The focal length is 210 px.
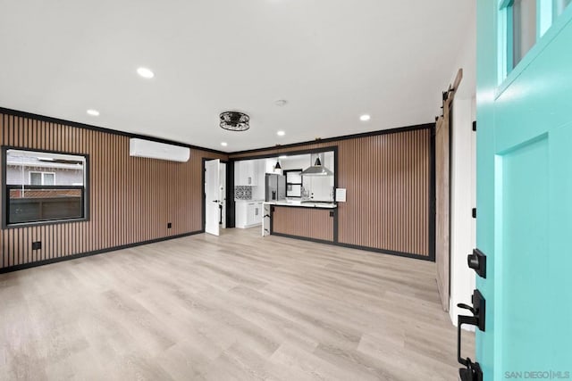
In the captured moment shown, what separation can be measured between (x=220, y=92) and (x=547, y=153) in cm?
280

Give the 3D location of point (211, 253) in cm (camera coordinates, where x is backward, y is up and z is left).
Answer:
(-412, -125, 146)

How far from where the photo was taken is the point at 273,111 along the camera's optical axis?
10.5 ft

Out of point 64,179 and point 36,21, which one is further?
point 64,179

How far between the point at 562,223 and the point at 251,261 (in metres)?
3.74

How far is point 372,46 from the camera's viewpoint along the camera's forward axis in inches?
70.7

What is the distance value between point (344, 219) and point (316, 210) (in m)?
0.71

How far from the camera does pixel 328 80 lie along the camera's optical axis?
91.7 inches

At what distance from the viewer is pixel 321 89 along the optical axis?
8.34 ft

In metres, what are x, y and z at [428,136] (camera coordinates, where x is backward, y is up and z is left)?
(-3.79, 0.98, -2.57)

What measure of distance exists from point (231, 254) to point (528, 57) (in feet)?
14.0

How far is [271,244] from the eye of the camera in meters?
4.80

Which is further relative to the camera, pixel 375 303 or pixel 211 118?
pixel 211 118

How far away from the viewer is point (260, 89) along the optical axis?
2.53 meters

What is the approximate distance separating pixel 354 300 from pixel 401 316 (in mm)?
486

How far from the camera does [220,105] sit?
298 cm

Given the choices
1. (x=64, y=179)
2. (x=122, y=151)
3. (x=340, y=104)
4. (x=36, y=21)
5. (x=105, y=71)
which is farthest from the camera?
(x=122, y=151)

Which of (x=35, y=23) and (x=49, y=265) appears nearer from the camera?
(x=35, y=23)

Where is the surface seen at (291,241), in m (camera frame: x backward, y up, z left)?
(-5.15, -1.25, -0.14)

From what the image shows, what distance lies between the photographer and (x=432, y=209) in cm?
373

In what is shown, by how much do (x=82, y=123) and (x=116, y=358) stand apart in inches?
160

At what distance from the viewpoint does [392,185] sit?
13.6 feet

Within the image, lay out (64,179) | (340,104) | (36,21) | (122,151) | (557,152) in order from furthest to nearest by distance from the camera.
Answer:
(122,151), (64,179), (340,104), (36,21), (557,152)
